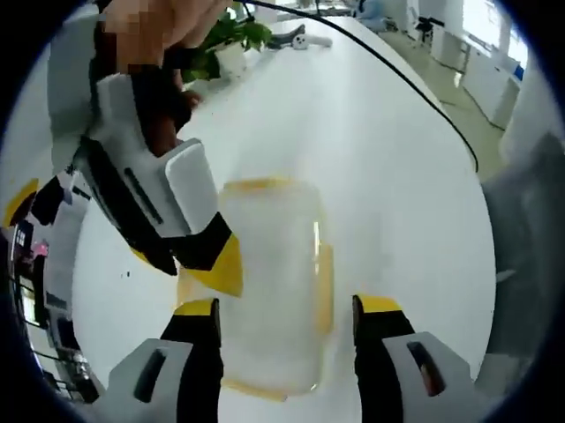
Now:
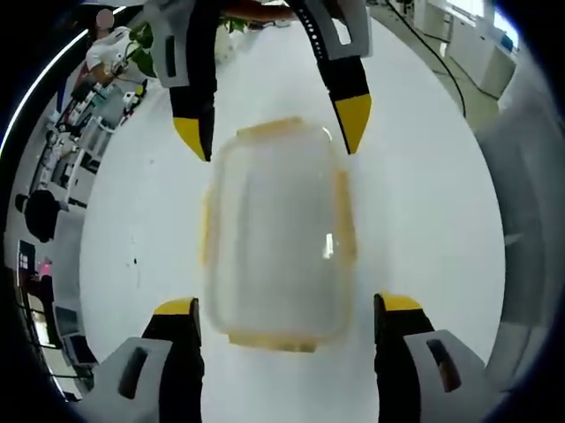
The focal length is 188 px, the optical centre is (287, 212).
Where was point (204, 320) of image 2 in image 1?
hidden
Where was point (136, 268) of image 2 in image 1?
[129, 280]
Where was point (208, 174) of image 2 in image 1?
hidden
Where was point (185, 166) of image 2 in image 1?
hidden
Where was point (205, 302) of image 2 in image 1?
hidden
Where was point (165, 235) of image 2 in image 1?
hidden
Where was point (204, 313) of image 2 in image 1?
hidden
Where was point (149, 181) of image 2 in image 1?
hidden
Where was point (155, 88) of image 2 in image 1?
hidden
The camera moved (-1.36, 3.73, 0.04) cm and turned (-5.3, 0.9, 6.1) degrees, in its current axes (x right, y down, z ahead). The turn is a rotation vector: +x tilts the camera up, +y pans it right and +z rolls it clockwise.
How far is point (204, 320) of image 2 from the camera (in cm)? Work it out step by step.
In image 1: hidden, so can't triangulate
Depth by eye: about 18.8 cm
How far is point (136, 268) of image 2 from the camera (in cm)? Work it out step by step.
In image 1: (129, 280)
Lens distortion: too large to triangulate
Depth by eye: about 24.3 cm
